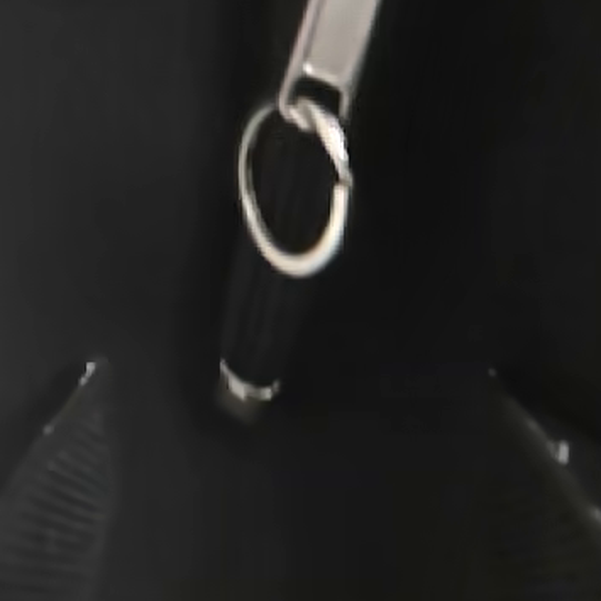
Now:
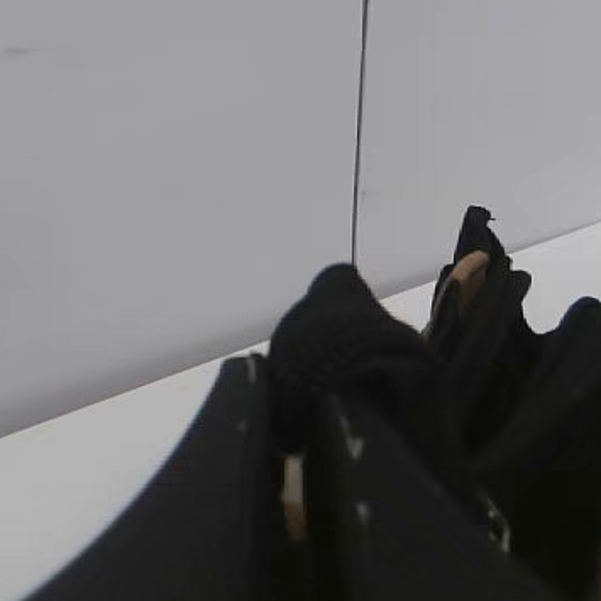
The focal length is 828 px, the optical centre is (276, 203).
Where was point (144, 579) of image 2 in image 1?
on the gripper
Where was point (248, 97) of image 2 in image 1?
out of view
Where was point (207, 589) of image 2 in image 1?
on the gripper
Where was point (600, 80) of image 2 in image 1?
out of view
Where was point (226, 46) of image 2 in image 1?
out of view
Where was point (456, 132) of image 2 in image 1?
out of view
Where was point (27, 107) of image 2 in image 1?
out of view
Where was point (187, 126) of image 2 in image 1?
out of view
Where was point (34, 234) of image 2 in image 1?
out of view
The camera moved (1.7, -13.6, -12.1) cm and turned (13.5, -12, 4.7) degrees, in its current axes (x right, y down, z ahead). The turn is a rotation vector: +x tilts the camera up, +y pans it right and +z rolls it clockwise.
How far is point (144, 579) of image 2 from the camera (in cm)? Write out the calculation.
Match in image 1: it moves with the camera, so can't triangulate
Estimated depth: about 6.5 cm
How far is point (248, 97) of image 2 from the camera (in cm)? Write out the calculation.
Match in image 1: out of view, so can't triangulate
Estimated depth: about 52.3 cm
